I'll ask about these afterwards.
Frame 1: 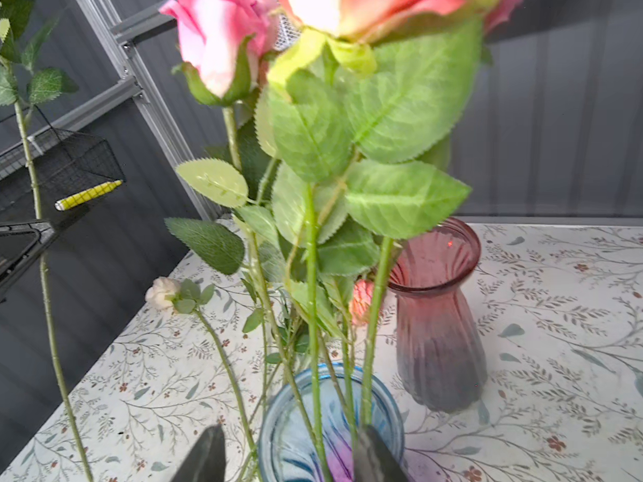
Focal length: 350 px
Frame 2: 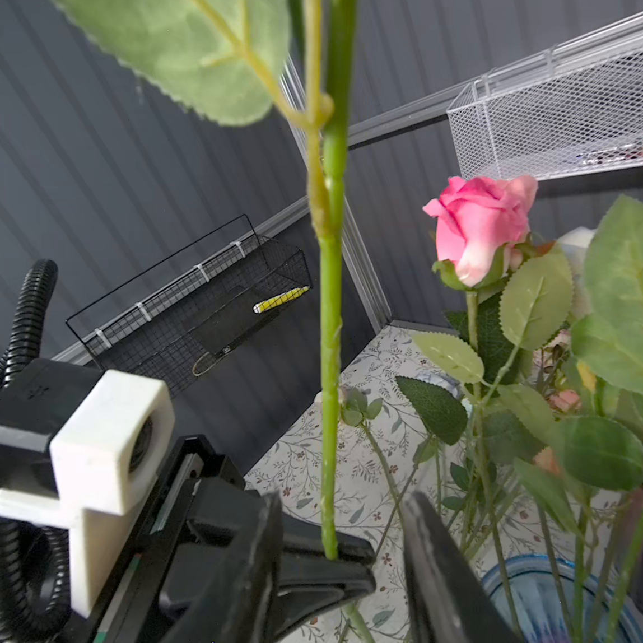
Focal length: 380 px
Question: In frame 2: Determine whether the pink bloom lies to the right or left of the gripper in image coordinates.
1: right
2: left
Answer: 1

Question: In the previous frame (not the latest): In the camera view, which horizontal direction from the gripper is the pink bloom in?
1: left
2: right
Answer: 1

